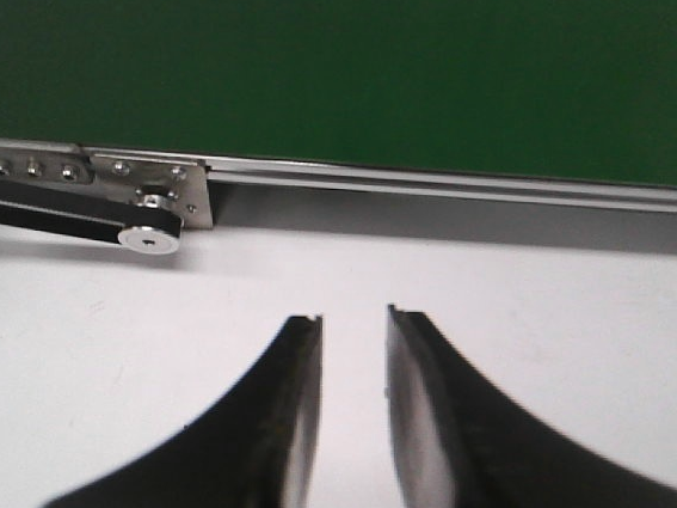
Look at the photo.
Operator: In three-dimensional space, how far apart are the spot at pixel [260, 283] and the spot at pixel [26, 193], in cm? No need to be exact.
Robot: 12cm
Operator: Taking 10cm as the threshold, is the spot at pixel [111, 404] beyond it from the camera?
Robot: yes
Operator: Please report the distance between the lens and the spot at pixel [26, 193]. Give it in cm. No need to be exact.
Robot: 26cm
